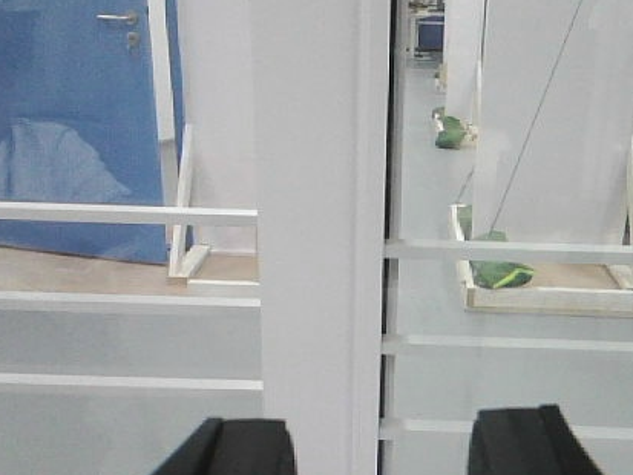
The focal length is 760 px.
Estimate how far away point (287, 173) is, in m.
0.451
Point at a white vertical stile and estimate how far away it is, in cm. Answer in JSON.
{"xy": [314, 239], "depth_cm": 46.6}
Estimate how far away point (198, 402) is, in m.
0.548
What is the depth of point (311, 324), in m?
0.483
